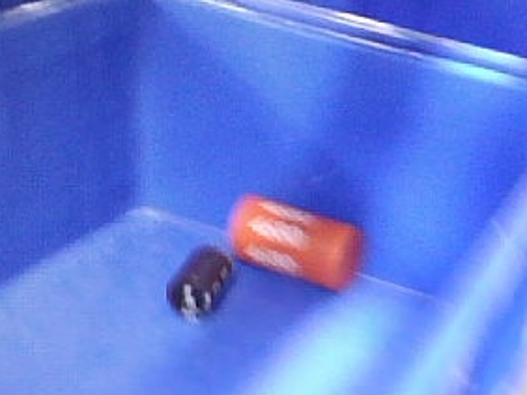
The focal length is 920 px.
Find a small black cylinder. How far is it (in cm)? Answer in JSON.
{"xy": [202, 277], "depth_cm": 56.7}
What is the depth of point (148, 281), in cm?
58.7
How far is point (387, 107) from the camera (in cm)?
57.6
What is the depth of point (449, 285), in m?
0.62
